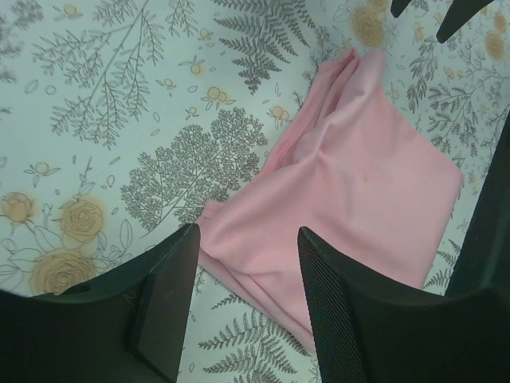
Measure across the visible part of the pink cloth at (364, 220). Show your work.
True size ≈ 17.2 cm
Opposite edges: (275, 146), (427, 272)
Size in pixels = √((427 − 275)² + (272 − 146)²) = 197 px
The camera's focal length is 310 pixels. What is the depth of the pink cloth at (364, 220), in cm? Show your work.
Distance = focal length × true size / size in pixels = 310 × 17.2 / 197 = 27.1 cm
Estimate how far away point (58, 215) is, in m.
0.212
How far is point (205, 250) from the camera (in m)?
0.211
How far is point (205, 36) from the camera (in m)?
0.262
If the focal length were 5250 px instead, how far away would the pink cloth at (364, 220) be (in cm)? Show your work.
Distance = focal length × true size / size in pixels = 5250 × 17.2 / 197 = 458.4 cm
